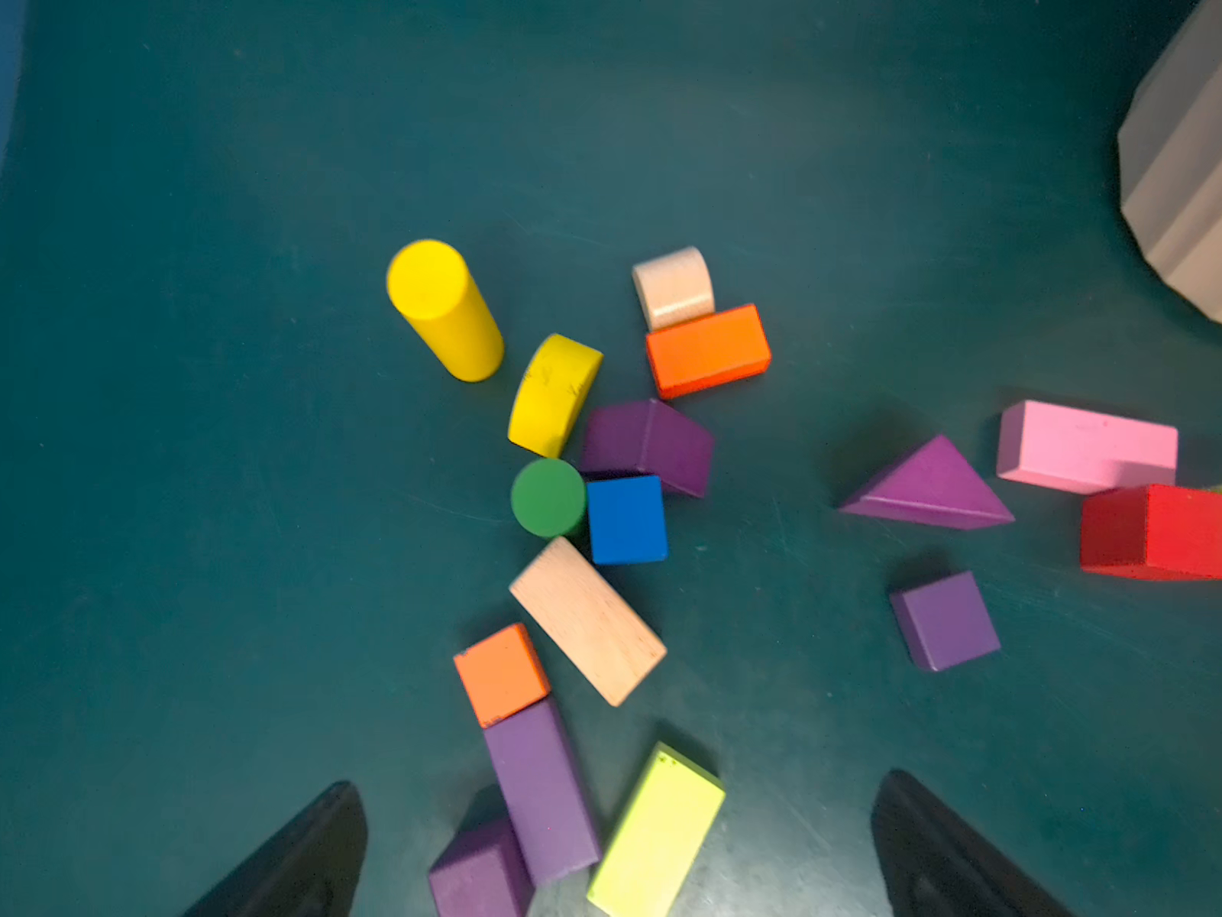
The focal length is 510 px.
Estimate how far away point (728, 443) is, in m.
0.233
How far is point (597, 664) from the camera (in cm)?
19.5
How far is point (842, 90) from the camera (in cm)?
25.3
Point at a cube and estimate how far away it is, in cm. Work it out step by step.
Pixel: (943, 620)
Opposite edges: (904, 637), (986, 607)
Apparent span = sqrt((986 - 904)**2 + (637 - 607)**2) = 87 px
Physical span ~ 3.3 cm
Distance from the camera = focal length * physical span / apparent span = 510 * 3.3 / 87 = 19.3 cm
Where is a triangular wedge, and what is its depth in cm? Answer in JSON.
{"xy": [927, 488], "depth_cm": 19.7}
